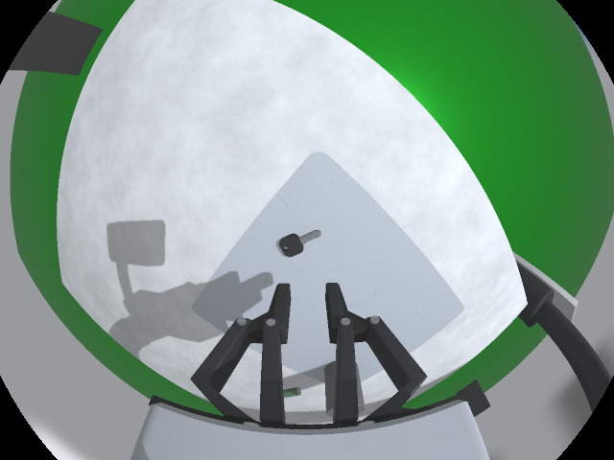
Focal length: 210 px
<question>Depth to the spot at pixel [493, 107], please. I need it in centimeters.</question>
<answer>69.8 centimeters</answer>
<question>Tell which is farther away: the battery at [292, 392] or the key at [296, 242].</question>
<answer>the battery</answer>
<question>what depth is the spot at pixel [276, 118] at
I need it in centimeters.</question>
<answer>14.4 centimeters</answer>
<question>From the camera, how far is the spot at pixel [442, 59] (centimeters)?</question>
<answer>64.4 centimeters</answer>
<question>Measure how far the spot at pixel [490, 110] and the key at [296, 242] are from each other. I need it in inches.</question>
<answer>52.1 inches</answer>
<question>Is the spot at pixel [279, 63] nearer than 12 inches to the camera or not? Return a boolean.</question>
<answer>true</answer>
